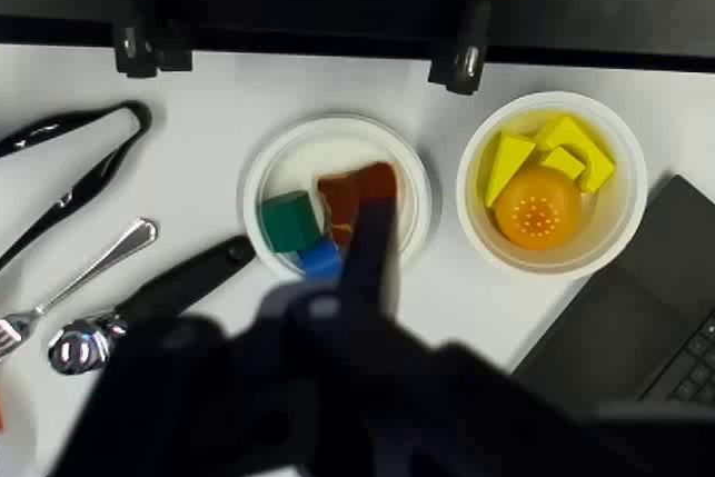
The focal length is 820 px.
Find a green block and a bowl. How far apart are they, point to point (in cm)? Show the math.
Green block: pixel (286, 214), depth ≈ 64.8 cm
Bowl: pixel (613, 214), depth ≈ 65.3 cm
Gap across the image ≈ 26.1 cm
Depth gap = 65.3 - 64.8 = 0.5 cm
Total distance = sqrt(gap across the image^2 + depth gap^2) = sqrt(26.1^2 + 0.5^2) = 26.1 cm
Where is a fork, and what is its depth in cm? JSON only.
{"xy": [5, 336], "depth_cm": 64.6}
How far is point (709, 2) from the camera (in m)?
0.691
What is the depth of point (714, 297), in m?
0.721
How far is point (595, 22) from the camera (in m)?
0.680
